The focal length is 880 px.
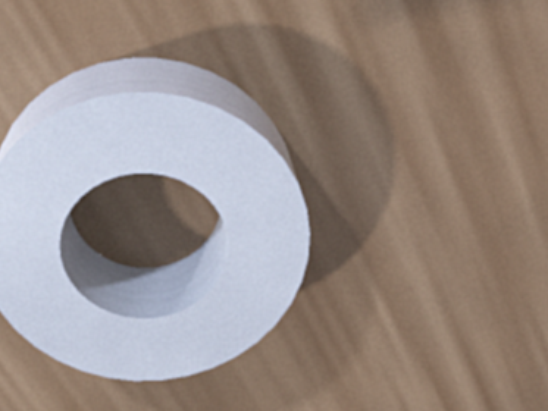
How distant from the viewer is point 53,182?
15.6 centimetres

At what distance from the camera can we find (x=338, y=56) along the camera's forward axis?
6.76 inches

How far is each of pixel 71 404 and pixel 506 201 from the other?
0.109 meters

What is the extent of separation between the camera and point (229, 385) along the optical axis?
0.206 meters

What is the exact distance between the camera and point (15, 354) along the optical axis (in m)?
0.195

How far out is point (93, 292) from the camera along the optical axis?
172 mm

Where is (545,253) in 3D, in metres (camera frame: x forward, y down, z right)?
(0.199, 0.010, 0.060)

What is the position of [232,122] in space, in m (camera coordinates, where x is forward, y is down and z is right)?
(0.155, -0.015, -0.007)

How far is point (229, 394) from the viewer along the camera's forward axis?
0.207 metres

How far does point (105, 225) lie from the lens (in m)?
0.183

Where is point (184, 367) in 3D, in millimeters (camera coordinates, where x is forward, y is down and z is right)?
(179, 33, -18)

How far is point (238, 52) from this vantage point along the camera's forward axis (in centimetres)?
16.9

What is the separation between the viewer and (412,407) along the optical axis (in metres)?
0.215

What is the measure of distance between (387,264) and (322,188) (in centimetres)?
2.5
